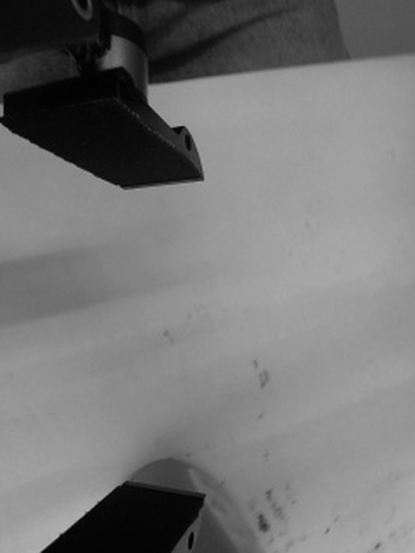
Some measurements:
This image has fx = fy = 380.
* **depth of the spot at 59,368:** 170 millimetres
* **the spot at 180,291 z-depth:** 192 millimetres
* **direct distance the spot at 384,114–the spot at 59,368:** 244 millimetres
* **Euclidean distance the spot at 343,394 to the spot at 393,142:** 164 millimetres
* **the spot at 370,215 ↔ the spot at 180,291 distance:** 132 millimetres
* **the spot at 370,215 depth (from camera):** 236 millimetres
